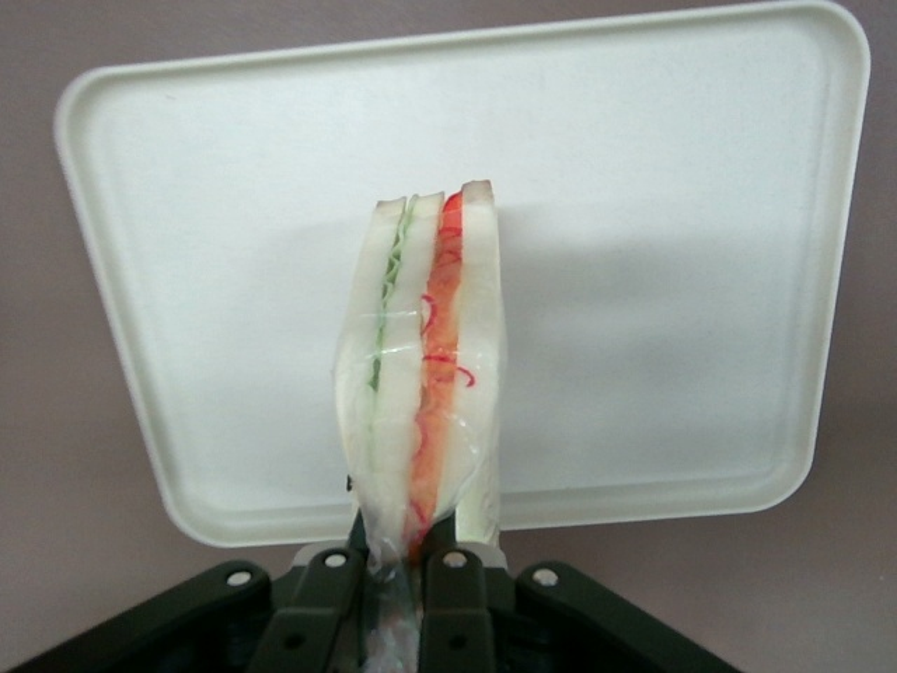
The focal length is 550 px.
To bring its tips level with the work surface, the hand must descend 5.7 inches.
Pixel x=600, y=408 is 0.0 inches above the work surface.
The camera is 11.2 inches above the work surface.
